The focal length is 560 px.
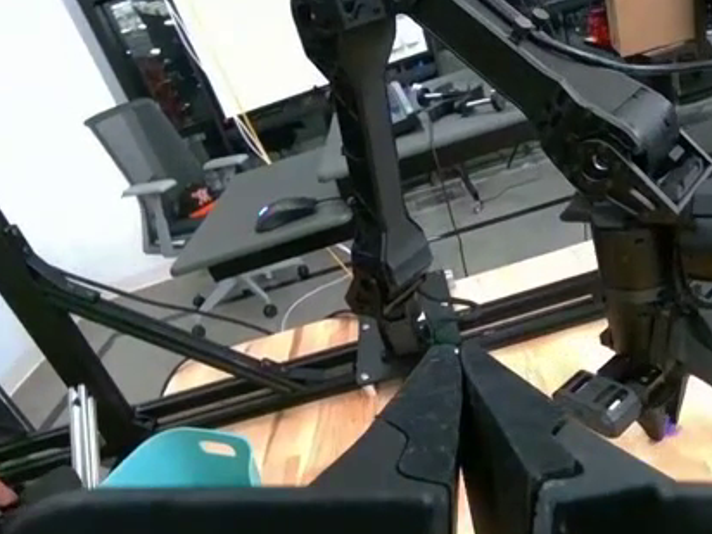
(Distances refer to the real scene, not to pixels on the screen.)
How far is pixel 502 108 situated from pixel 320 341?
53.8cm

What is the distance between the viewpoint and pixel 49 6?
10.670 ft

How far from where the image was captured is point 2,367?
278.9 cm

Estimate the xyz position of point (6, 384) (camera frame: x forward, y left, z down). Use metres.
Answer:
(2.772, 1.635, 0.554)

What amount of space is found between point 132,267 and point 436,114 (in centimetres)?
290.0

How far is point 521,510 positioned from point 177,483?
57.6 cm

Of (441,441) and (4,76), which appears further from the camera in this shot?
(4,76)

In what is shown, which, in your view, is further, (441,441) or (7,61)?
(7,61)

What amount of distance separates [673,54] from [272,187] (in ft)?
5.37

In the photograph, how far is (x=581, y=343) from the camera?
587mm

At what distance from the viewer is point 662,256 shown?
0.34 metres

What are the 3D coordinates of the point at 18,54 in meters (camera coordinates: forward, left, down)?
(3.112, 1.767, -1.118)

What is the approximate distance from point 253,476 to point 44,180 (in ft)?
10.45

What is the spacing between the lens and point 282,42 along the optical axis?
2.92m

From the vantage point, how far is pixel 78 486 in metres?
0.64

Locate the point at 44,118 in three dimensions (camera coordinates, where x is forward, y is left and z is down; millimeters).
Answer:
(3187, 1676, -803)

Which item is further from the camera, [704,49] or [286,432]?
[704,49]

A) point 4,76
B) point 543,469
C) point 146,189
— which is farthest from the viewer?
point 4,76

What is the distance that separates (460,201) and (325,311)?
1.08 m

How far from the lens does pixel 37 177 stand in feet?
10.34

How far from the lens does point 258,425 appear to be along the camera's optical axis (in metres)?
0.66

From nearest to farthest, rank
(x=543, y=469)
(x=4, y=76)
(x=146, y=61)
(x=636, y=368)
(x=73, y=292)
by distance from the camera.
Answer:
(x=543, y=469), (x=636, y=368), (x=73, y=292), (x=4, y=76), (x=146, y=61)

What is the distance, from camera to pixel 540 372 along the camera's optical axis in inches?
22.44
